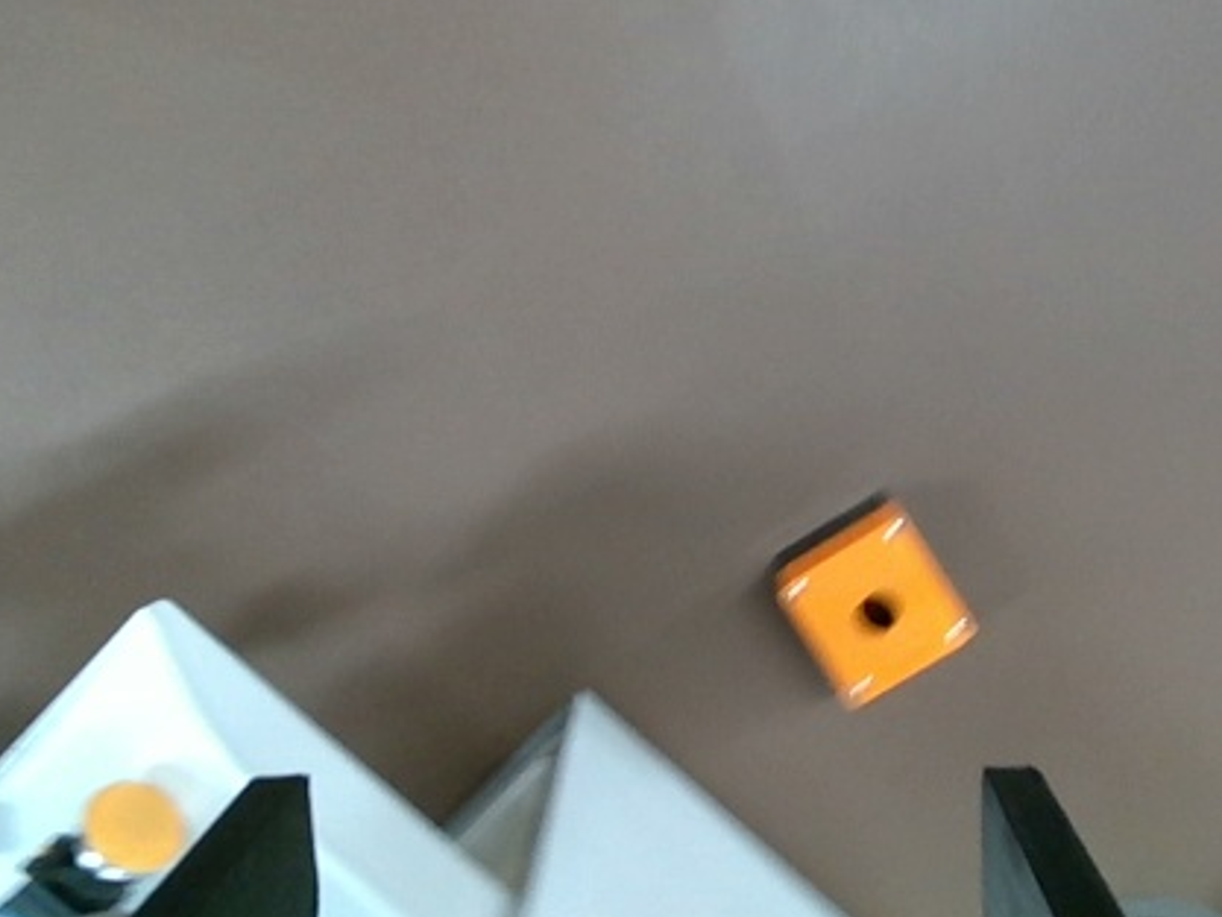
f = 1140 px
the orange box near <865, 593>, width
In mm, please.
approximately 80 millimeters
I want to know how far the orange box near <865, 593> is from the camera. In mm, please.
approximately 590 millimeters
